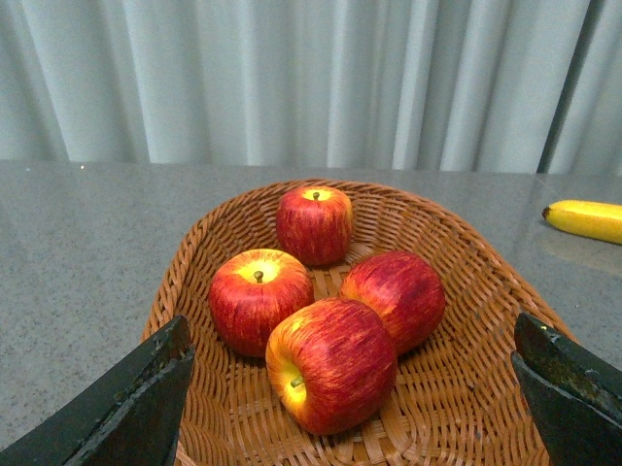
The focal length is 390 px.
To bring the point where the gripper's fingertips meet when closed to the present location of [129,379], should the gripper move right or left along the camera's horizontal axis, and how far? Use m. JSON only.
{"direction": "left", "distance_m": 0.044}

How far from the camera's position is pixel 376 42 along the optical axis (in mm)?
574

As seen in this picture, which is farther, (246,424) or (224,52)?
(224,52)

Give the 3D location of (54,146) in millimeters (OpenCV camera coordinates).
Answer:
(-451, -163, 677)

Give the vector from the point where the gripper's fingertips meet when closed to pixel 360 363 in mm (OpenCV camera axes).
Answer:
(16, 41, 93)

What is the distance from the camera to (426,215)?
356mm

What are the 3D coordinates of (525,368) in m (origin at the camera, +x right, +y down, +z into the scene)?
(0.052, 0.032, 0.094)

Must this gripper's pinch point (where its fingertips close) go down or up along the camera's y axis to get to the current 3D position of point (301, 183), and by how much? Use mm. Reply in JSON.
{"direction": "up", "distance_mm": 79}

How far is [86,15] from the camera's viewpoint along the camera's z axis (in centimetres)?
56.7

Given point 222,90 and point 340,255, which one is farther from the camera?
point 222,90

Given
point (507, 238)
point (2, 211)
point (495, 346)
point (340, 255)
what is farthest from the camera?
point (2, 211)

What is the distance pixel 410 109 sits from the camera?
0.59 metres

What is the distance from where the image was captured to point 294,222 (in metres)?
0.33

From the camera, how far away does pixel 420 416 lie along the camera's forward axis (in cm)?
23.2

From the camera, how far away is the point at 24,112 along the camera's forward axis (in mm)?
636

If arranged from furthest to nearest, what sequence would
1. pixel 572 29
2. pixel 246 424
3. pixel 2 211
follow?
pixel 572 29
pixel 2 211
pixel 246 424

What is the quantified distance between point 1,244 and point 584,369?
20.38 inches

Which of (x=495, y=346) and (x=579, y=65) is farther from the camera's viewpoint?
(x=579, y=65)

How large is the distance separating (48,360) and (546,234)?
508 mm

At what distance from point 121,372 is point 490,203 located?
1.770 ft

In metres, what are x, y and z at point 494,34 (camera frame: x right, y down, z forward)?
(0.258, -0.288, 0.542)

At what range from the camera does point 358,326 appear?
0.20m

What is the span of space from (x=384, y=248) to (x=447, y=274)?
8.0 centimetres

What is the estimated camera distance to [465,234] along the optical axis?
0.32 meters

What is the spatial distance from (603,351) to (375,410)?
20.6 centimetres

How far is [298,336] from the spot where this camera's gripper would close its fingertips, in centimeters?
10.5

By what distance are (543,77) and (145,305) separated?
2.020 feet
